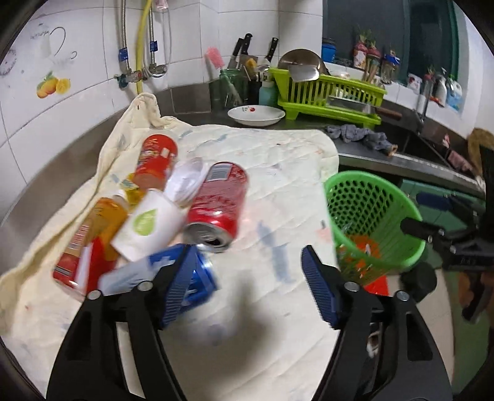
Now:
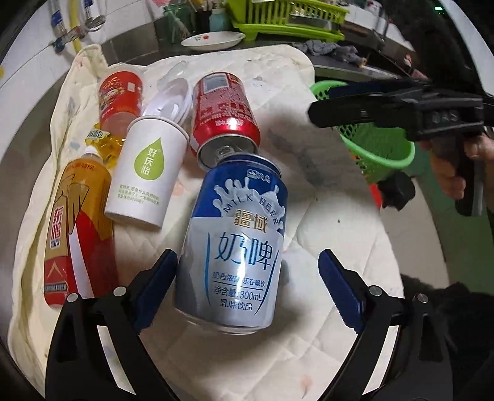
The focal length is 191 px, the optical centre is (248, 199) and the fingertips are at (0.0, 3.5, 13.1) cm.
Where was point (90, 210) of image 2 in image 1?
[104, 238]
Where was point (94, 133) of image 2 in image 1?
[126, 182]
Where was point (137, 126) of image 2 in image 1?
[148, 194]
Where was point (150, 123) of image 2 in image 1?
[155, 196]
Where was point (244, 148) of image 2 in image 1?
[221, 236]
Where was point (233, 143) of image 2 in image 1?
[212, 230]
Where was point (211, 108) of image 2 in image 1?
[204, 197]
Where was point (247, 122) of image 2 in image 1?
[224, 217]
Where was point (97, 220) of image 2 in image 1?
[107, 246]
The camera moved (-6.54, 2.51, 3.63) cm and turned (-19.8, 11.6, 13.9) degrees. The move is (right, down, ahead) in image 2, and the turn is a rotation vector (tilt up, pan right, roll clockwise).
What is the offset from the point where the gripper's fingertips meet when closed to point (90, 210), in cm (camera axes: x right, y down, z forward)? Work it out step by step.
Match in image 1: (104, 238)
Lens distortion: too large to triangulate
Depth by eye ≈ 11.5 cm
Right of the camera ≈ -12.8 cm
Down from the camera ≈ 0.9 cm
From the fingertips = (right, down, depth) - fingertips = (-12.8, 0.9, 11.5) - (0.0, 3.5, 13.1) = (-12.8, -2.6, -1.6) cm
Between the fingers? no
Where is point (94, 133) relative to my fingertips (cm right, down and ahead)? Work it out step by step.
Match in image 1: (126, 182)
Lens distortion: too large to triangulate
Depth by eye ≈ 15.3 cm
Right of the camera ≈ -17.5 cm
Down from the camera ≈ -7.4 cm
From the fingertips = (right, down, depth) - fingertips = (-17.5, -7.4, 15.3) - (0.0, 3.5, 13.1) = (-17.5, -10.9, 2.2) cm
Between the fingers? no
